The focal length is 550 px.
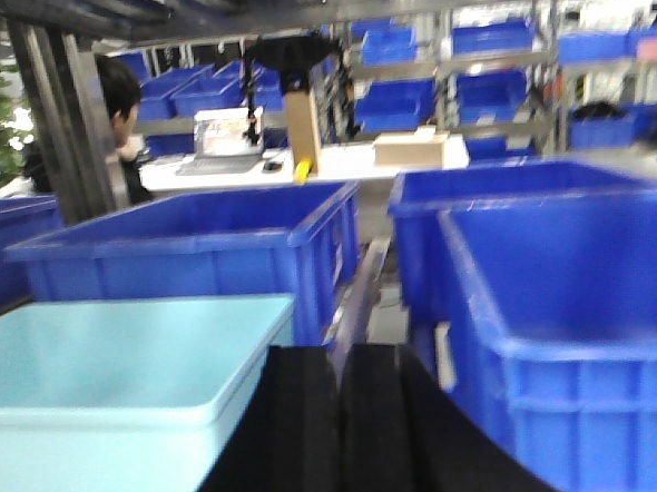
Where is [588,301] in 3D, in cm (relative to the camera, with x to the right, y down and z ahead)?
(31.0, 6.6, 66.4)

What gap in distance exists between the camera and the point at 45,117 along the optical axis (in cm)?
97.4

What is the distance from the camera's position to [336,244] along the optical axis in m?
0.84

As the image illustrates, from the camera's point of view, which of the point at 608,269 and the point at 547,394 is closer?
the point at 547,394

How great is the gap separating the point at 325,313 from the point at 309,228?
16.0 centimetres

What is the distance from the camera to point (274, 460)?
0.08 metres

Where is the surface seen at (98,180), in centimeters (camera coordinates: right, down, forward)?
(-42.3, -12.0, 102.8)

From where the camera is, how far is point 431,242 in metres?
0.71

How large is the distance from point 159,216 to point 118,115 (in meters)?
0.74

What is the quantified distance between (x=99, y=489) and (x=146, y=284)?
0.26 meters

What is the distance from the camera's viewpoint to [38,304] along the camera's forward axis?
2.120 ft

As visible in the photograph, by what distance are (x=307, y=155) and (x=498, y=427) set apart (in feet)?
5.34

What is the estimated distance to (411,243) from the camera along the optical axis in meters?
0.73

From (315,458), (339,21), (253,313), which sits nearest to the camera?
(315,458)

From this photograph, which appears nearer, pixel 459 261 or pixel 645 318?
pixel 459 261

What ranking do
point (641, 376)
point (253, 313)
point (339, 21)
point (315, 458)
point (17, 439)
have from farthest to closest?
1. point (339, 21)
2. point (253, 313)
3. point (17, 439)
4. point (641, 376)
5. point (315, 458)

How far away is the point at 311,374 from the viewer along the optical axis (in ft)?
0.35

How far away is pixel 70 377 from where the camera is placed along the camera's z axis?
0.58m

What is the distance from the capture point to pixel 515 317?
685 mm

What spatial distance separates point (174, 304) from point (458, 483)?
53.7 cm

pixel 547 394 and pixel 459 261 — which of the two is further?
pixel 459 261

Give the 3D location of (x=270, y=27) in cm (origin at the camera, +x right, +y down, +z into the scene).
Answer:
(-10.5, -39.2, 98.9)

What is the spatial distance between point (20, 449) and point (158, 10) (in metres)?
0.81
